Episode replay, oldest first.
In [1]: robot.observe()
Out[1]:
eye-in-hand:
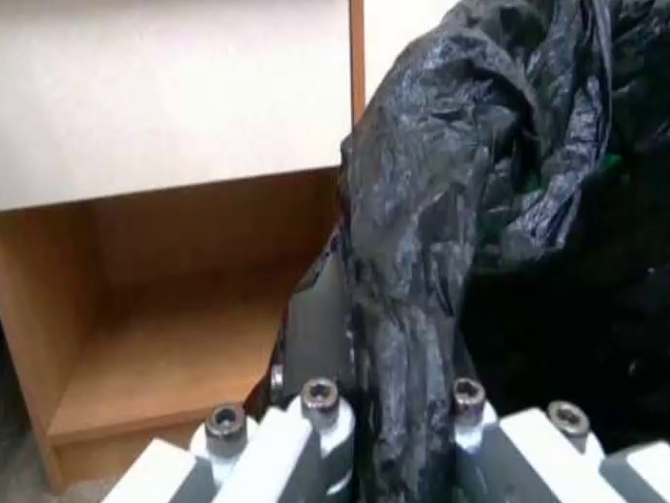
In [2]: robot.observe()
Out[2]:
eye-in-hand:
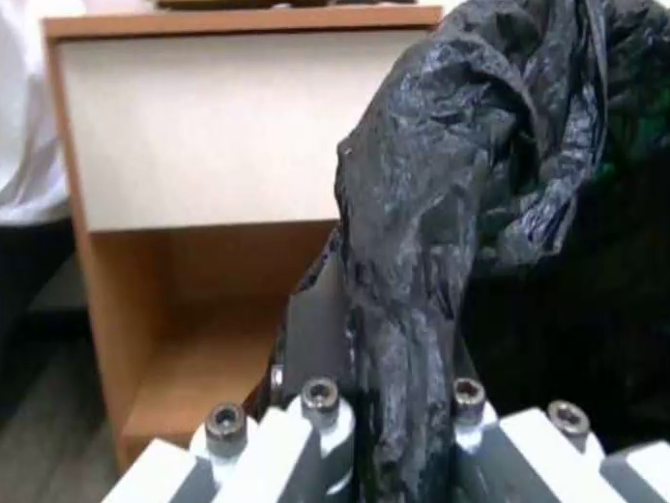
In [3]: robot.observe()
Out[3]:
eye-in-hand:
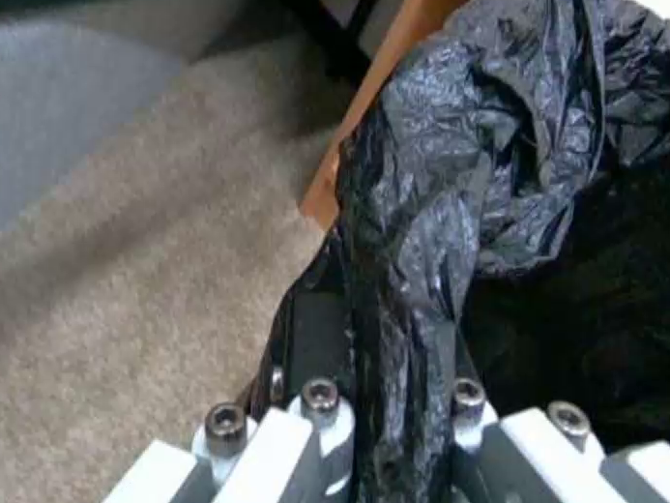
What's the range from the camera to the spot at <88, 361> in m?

0.371 m

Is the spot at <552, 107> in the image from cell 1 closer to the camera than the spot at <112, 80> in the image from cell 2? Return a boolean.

true

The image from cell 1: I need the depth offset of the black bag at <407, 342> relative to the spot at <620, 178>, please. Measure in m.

-0.087 m

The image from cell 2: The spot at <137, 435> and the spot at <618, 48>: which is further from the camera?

the spot at <137, 435>

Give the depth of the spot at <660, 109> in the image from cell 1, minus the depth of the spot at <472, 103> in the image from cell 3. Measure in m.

0.035 m

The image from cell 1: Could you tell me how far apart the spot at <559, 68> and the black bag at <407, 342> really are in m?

0.097 m

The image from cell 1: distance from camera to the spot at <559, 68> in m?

0.154 m

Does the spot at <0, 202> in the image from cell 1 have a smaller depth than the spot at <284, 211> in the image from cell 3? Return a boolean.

true

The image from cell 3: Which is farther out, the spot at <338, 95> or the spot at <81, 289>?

the spot at <338, 95>

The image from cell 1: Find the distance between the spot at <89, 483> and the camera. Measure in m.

0.558 m

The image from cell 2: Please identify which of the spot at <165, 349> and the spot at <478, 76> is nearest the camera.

the spot at <478, 76>

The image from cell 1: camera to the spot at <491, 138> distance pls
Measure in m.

0.135 m

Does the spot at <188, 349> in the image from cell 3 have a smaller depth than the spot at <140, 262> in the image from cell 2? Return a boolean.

true

